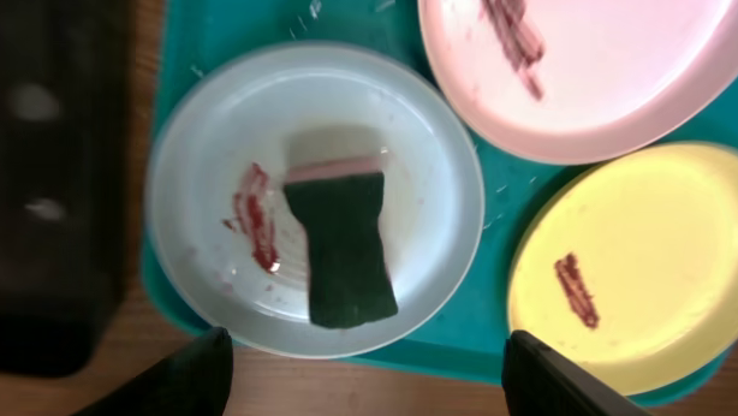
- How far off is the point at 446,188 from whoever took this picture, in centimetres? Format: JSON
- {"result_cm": 23.9}
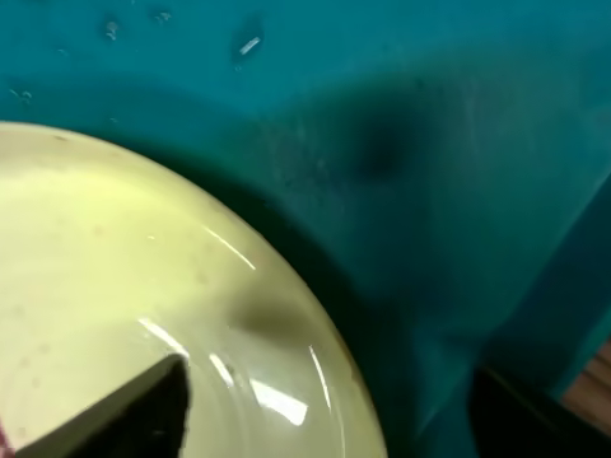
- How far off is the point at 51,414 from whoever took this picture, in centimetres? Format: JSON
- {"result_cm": 12.2}
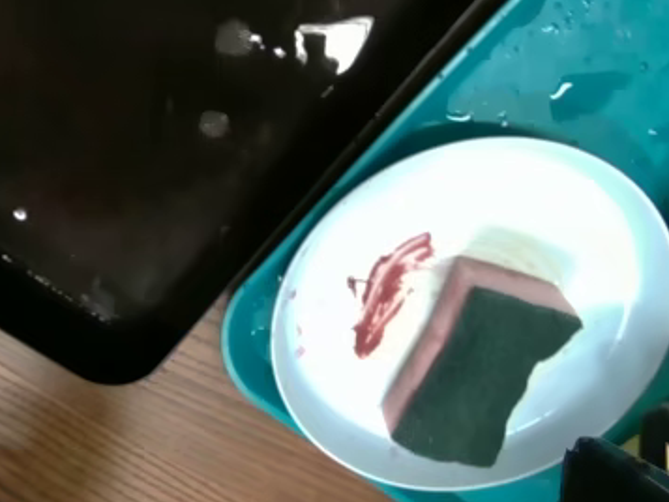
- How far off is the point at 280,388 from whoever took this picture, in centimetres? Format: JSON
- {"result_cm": 28.9}
